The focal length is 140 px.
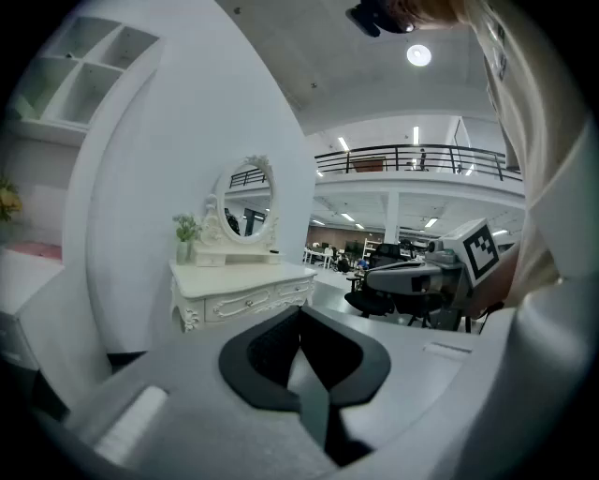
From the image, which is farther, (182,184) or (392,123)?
(392,123)

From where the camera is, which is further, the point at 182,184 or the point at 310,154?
the point at 310,154

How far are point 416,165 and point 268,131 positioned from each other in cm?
373.0

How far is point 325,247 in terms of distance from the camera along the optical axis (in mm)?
6203

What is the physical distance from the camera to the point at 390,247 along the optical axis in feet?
6.154

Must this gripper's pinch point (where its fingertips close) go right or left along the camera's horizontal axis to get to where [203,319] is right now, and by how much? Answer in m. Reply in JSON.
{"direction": "left", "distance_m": 0.407}

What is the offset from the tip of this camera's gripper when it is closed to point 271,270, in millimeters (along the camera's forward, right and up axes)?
(887, -211, -181)

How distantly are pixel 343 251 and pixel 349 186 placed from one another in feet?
11.184

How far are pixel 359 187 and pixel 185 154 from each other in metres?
3.692

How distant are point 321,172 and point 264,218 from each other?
11.366 feet

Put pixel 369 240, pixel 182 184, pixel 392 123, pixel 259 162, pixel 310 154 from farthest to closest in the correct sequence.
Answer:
pixel 369 240
pixel 392 123
pixel 310 154
pixel 259 162
pixel 182 184

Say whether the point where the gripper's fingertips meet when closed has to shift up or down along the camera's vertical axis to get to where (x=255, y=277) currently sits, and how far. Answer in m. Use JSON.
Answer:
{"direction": "down", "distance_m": 0.173}

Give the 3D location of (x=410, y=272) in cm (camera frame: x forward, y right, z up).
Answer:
(14.6, 13.7, -4.2)

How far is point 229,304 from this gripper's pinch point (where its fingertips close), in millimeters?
615

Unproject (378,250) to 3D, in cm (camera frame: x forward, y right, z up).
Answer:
(196.8, 119.0, -19.2)

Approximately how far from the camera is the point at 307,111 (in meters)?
3.875

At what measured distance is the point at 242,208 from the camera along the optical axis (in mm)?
1060

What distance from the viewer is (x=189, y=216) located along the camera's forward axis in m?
0.627

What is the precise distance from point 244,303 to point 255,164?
1006 millimetres

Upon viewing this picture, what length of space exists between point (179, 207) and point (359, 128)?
5345mm

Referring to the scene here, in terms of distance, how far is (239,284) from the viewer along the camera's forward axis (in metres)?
0.617

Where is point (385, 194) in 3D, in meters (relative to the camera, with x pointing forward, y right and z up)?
(3.195, 2.171, 1.112)

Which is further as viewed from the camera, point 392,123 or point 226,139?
point 392,123

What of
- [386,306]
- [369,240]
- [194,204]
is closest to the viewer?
[194,204]

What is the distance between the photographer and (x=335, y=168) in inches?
156.28

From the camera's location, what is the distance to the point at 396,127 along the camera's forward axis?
127.52 inches

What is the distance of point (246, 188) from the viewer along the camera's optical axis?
106.2 cm
